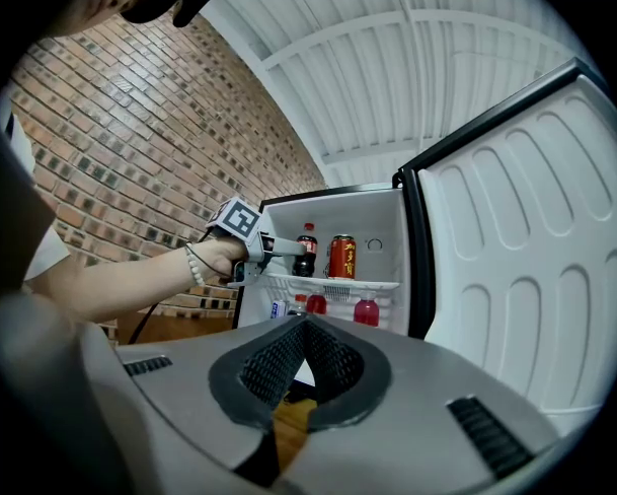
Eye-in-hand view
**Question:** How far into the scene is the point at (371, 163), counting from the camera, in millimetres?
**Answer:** It's roughly 1946mm from the lens.

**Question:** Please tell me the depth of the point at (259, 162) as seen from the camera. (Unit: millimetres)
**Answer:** I'd estimate 939mm.

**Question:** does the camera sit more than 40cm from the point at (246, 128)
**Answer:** Yes.

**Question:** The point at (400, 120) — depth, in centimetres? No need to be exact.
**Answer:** Roughly 125cm.

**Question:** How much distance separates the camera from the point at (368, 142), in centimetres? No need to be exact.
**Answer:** It's about 166cm away.

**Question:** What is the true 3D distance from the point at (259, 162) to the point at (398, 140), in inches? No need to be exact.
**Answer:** Around 69in.

